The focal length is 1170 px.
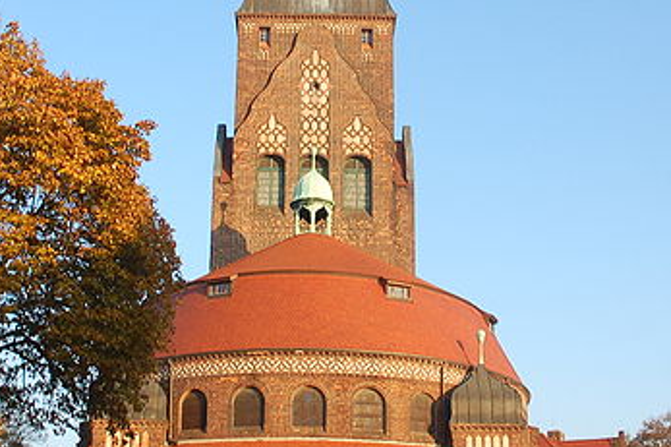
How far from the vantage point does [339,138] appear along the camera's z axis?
6413 cm

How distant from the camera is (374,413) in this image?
46.1 meters

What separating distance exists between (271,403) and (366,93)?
996 inches

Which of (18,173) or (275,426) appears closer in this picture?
(18,173)

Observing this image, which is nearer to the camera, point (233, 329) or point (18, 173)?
point (18, 173)

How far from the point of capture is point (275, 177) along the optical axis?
6363 cm

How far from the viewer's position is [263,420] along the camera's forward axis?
148 ft

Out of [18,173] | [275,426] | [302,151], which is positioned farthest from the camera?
[302,151]

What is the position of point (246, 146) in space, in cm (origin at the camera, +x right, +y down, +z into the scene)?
(-481, -417, 6344)

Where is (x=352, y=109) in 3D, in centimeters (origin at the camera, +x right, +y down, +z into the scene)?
(95, -628, 6486)

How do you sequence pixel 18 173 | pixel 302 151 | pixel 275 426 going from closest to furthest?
pixel 18 173 → pixel 275 426 → pixel 302 151

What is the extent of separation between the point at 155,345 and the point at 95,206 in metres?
3.25

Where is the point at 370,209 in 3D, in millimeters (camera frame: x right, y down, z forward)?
(1869, -724, 63263)

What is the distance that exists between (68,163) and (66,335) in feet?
10.8

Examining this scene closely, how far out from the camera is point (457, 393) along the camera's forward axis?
46591 millimetres

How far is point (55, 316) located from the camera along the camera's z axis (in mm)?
22254

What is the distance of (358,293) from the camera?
163 feet

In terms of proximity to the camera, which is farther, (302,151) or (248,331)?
(302,151)

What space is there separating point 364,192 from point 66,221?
137 ft

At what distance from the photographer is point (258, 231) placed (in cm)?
6246

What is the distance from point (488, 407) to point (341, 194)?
65.9 ft

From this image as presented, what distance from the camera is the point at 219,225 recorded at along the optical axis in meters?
62.3

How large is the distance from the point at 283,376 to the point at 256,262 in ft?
29.3
